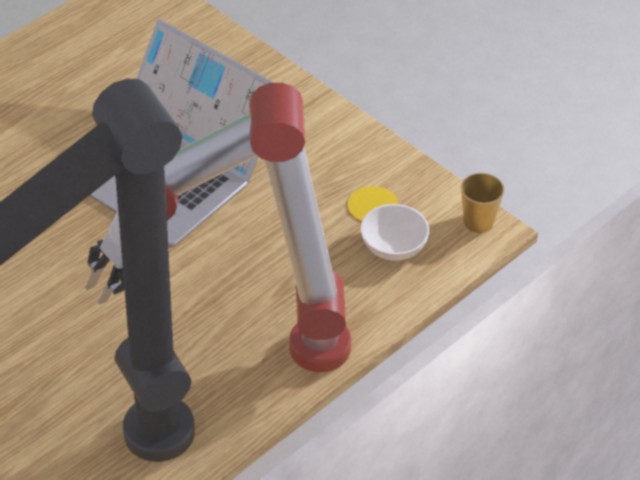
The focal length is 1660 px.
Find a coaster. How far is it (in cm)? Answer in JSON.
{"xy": [369, 200], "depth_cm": 324.0}
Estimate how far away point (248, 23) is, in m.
4.81
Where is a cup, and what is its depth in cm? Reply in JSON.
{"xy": [481, 201], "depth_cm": 320.8}
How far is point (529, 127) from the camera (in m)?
4.52
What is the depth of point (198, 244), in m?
3.16
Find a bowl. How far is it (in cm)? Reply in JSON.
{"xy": [394, 231], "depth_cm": 318.2}
